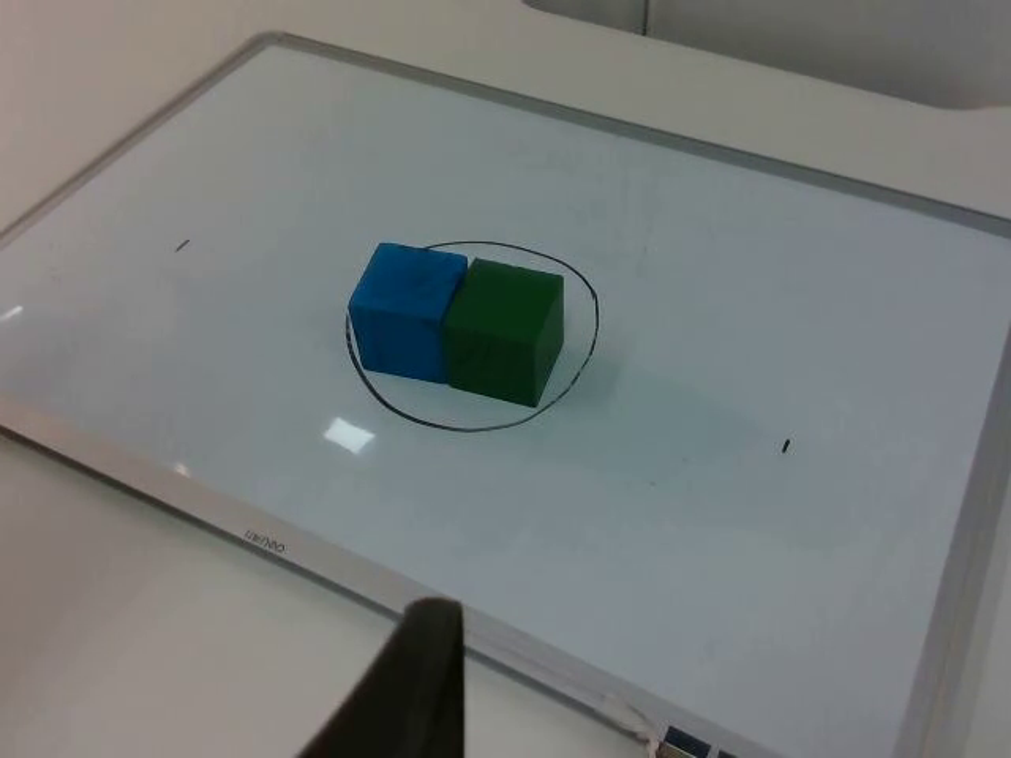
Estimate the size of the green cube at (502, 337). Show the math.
Real size: about 6.8 cm
Opposite edges: (488, 396), (519, 267)
Size in the image = sqrt((519 - 488)^2 + (396 - 267)^2) = 133 px
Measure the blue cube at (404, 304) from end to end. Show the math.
Real size: about 6.6 cm
Opposite edges: (392, 372), (415, 248)
Size in the image = sqrt((415 - 392)^2 + (372 - 248)^2) = 126 px
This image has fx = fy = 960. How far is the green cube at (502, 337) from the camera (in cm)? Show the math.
Depth = focal length * real size / size in the image = 960 * 6.8 / 133 = 49.1 cm
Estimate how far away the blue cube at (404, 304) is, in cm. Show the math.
Depth = focal length * real size / size in the image = 960 * 6.6 / 126 = 50.3 cm
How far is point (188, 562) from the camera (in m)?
0.448
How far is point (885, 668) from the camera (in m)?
0.401
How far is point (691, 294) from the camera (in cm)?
55.0
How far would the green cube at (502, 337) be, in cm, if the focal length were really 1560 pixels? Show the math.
Depth = focal length * real size / size in the image = 1560 * 6.8 / 133 = 79.8 cm
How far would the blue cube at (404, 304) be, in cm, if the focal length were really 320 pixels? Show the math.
Depth = focal length * real size / size in the image = 320 * 6.6 / 126 = 16.8 cm
